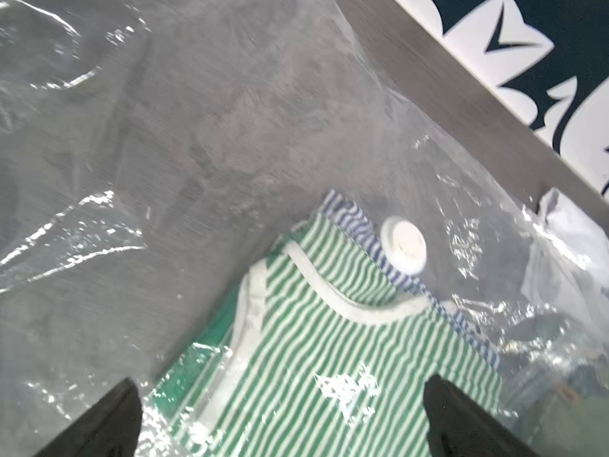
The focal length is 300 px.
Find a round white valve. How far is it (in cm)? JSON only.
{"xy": [402, 240], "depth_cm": 29.5}
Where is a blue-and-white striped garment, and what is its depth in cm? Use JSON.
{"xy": [340, 209], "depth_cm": 30.7}
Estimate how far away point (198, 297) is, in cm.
24.6
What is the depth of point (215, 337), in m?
0.22
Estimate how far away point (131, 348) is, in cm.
22.3
